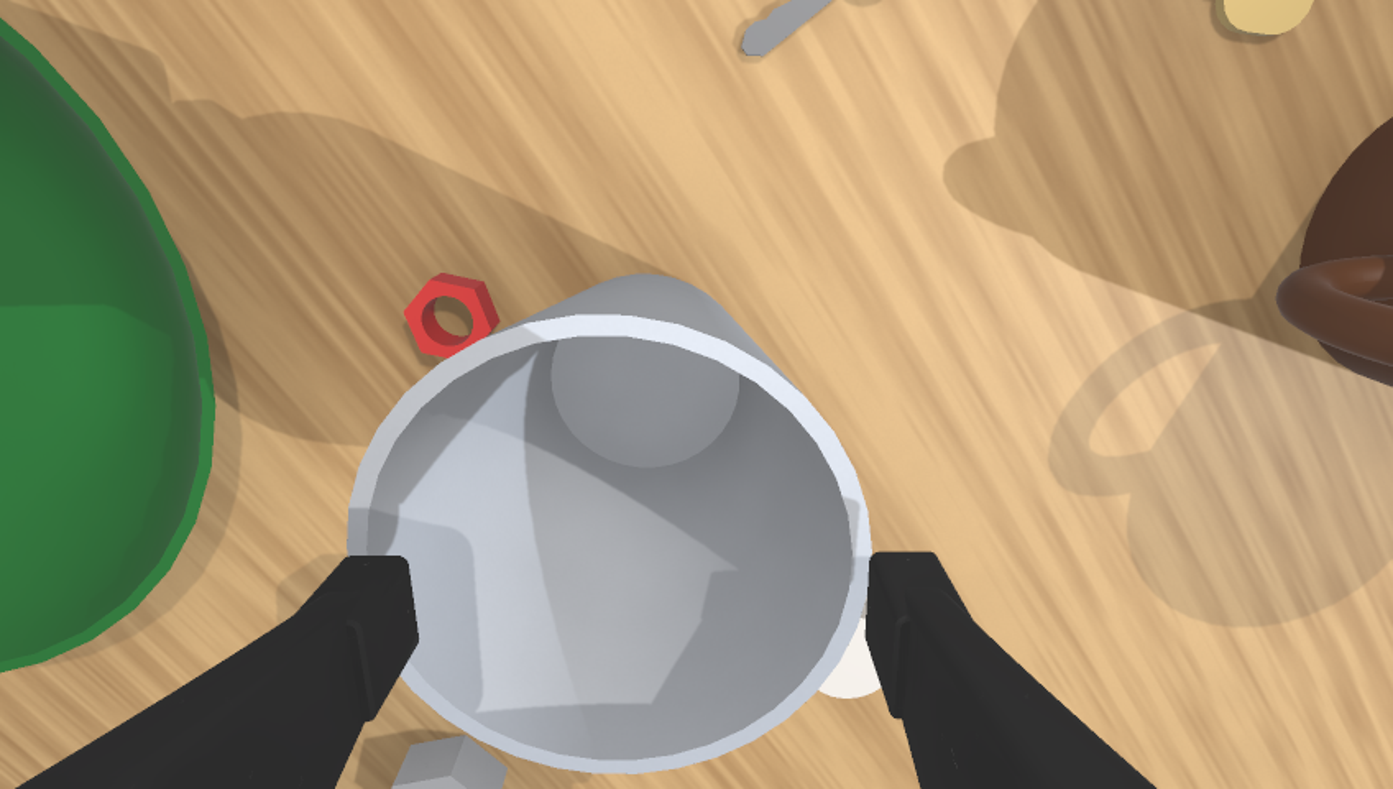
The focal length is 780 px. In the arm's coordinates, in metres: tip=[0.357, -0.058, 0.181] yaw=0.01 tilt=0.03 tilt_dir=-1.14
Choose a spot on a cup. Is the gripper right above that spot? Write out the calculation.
Cup: pixel (616, 533)
Spot straight below the gripper: (664, 377)
Offset right in the image ≈ -0.011 m
Offset up in the image ≈ -0.029 m
Image right, in the arm's axes = (cos(yaw), sin(yaw)) = (cos(0.01), sin(0.01)) = (1.000, 0.010)
Image up, in the arm's axes = (-sin(yaw), cos(yaw)) = (-0.010, 1.000)
Move = offset right * image right + offset up * image up = -0.011 * (1.000, 0.010) + (-0.029) * (-0.010, 1.000) = (-0.011, -0.029) m
Target = tip + move = (0.357, -0.058) + (-0.011, -0.029) = (0.346, -0.087) m
Distance to move = sqrt((-0.011)^2 + (-0.029)^2) = 0.031 m
Lined up (within 0.02 m)? 0.031 >= 0.02, so no
